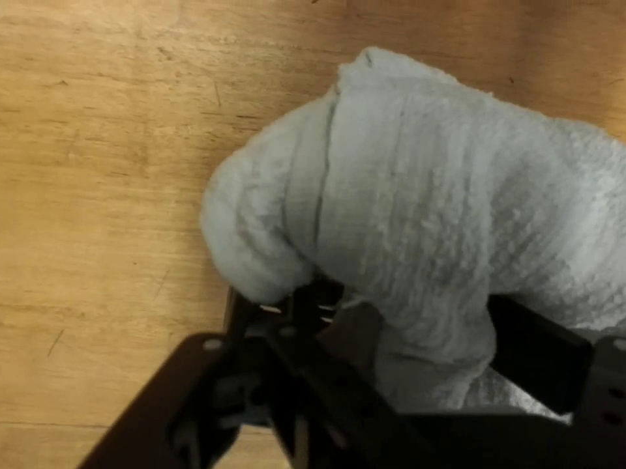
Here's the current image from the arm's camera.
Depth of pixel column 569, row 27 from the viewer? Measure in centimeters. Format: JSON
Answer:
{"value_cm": 26.0}
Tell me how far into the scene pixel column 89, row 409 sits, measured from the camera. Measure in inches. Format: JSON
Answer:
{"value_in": 10.9}
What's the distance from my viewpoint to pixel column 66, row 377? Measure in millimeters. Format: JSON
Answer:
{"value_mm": 270}
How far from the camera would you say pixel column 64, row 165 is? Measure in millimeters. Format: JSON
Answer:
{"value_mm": 245}
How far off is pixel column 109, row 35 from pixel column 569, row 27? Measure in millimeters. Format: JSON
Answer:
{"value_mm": 239}
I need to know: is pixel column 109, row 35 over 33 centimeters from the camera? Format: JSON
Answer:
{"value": false}
